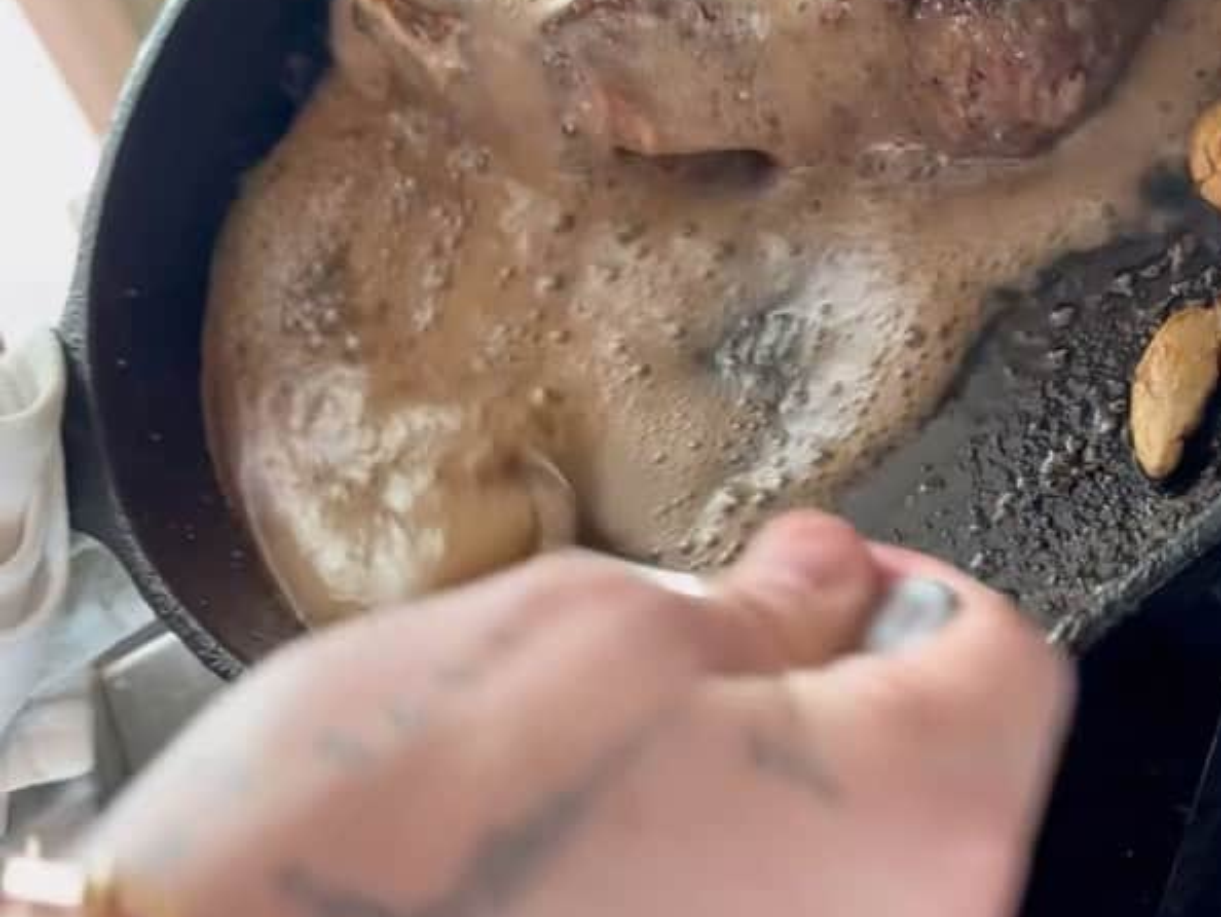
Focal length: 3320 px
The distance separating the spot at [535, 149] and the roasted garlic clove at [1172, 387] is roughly 15cm.
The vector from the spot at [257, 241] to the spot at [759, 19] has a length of 11cm.
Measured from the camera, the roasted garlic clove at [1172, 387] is 60cm away.
